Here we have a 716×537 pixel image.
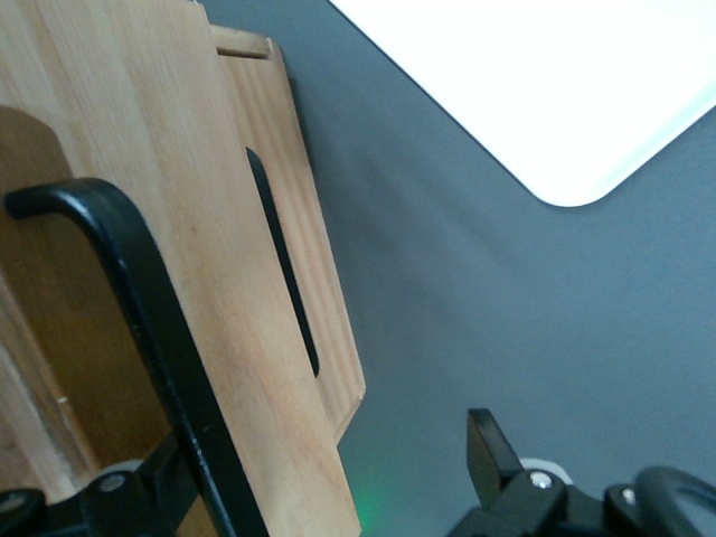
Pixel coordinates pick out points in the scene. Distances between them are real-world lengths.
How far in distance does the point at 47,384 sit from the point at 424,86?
295mm

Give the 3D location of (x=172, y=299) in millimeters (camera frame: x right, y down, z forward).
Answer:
(-49, 8, 111)

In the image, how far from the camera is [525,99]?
300 millimetres

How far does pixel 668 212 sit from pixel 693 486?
269 mm

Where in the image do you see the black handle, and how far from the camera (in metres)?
(147, 324), 0.102 metres

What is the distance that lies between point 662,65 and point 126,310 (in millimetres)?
324

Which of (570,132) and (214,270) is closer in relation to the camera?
(214,270)

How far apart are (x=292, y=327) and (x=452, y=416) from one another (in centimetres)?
27.1

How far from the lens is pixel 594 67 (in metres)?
0.280

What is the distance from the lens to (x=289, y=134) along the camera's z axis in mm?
352

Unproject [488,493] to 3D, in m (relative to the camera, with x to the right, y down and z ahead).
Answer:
(0.032, 0.058, 0.110)

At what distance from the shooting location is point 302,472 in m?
0.211

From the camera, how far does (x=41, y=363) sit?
0.122m

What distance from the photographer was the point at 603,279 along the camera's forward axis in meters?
0.329

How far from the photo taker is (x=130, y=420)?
0.142 meters

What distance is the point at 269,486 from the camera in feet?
0.607

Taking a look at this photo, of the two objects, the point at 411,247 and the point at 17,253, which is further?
the point at 411,247

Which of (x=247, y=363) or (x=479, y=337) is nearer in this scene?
(x=247, y=363)
